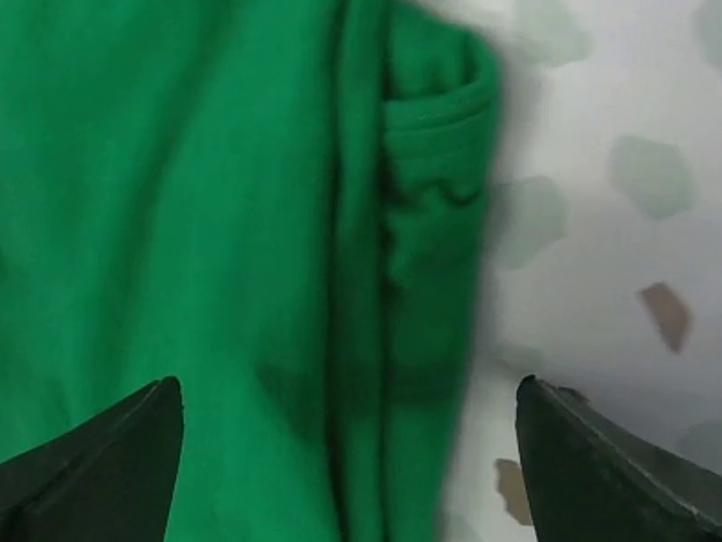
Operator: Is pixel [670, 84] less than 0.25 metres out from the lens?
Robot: Yes.
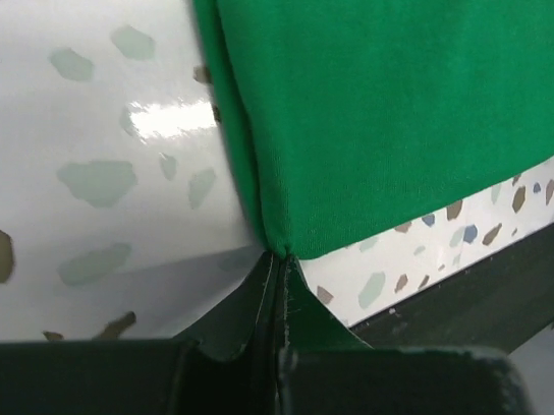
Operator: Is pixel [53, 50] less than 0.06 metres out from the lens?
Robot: No.
